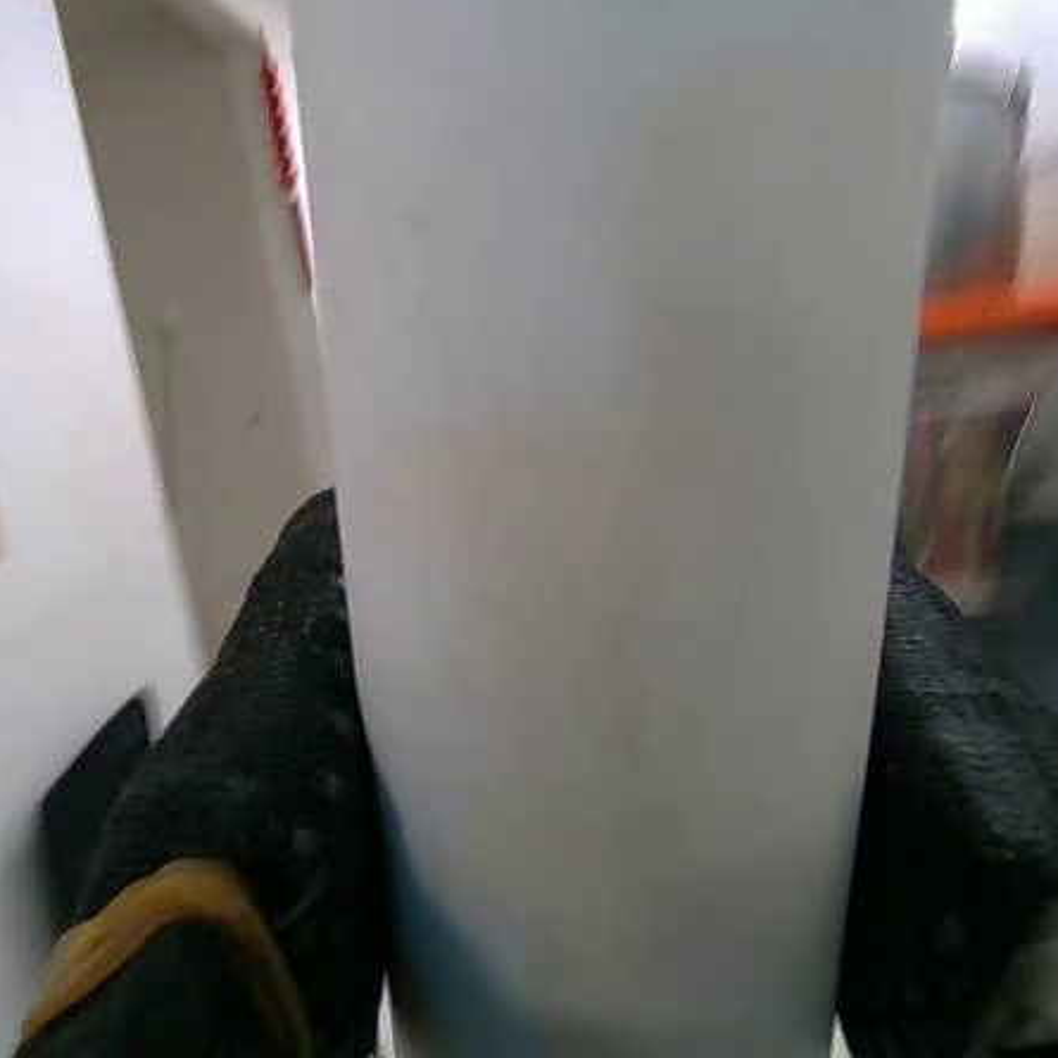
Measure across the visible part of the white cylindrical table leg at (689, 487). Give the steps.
Actual span: about 3.4 cm
Opposite edges: (338, 487), (897, 487)
Span in the image = 897 - 338 = 559 px
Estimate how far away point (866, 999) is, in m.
0.06
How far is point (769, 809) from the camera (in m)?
0.06
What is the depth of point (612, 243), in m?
0.05
